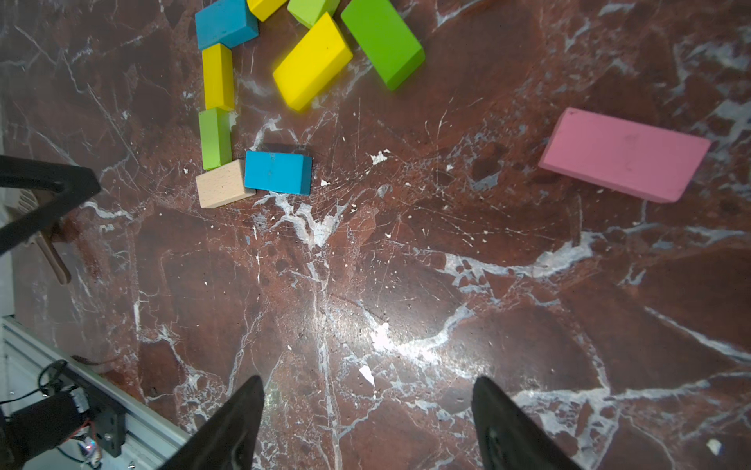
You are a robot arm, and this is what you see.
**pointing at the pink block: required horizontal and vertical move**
right: 130 millimetres, then up: 62 millimetres

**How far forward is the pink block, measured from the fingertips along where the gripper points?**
74 millimetres

